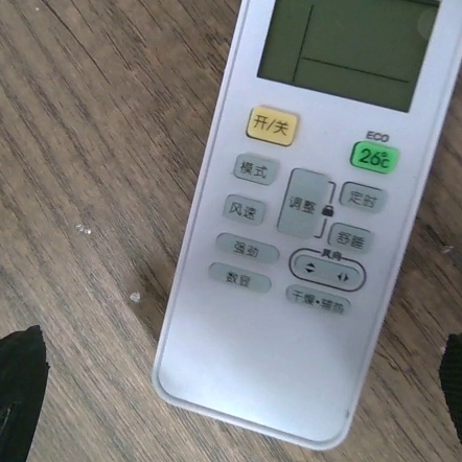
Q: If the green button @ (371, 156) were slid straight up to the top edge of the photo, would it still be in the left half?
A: No.
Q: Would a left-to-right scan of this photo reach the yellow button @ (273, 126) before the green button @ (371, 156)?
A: Yes.
